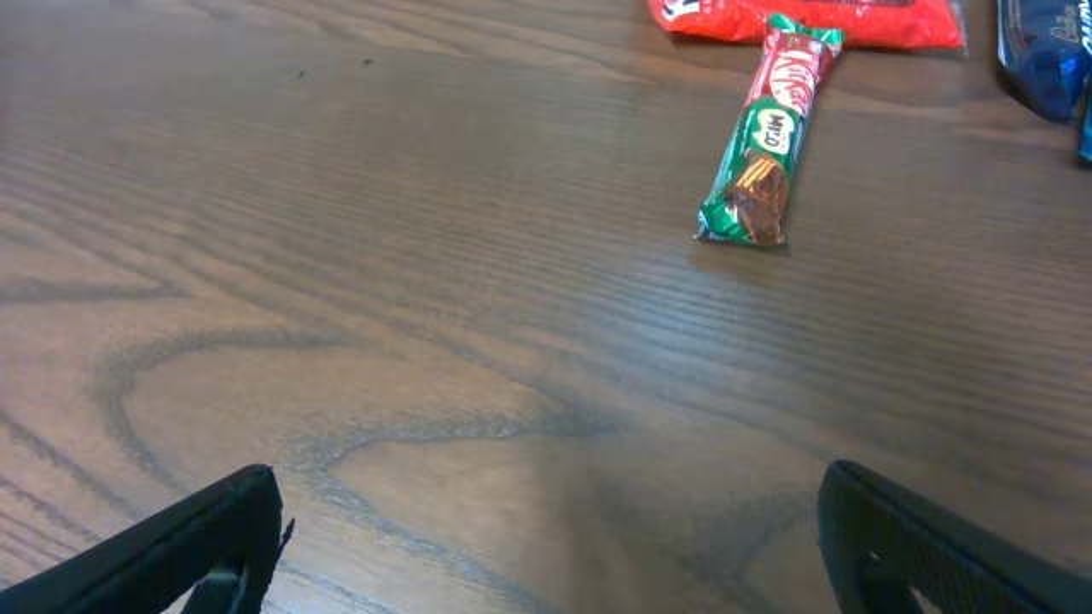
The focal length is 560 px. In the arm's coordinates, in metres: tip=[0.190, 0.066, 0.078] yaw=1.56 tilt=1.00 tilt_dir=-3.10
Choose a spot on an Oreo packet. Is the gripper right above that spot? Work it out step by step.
Oreo packet: pixel (1045, 65)
Going straight down, the gripper lands at: (566, 573)
Error right in the picture ≈ 0.214 m
Error up in the picture ≈ 0.197 m
Picture right, in the arm's axes = (cos(yaw), sin(yaw)) = (cos(1.56), sin(1.56)) = (0.011, 1.000)
Picture up, in the arm's axes = (-sin(yaw), cos(yaw)) = (-1.000, 0.011)
Move = error right × picture right + error up × picture up = 0.214 × (0.011, 1.000) + 0.197 × (-1.000, 0.011) = (-0.195, 0.216) m
Goal = tip + move = (0.190, 0.066) + (-0.195, 0.216) = (-0.005, 0.282) m
Distance to move = √((-0.195)² + 0.216²) = 0.291 m
Lined up (within 0.02 m)? 0.291 ≥ 0.02, so no
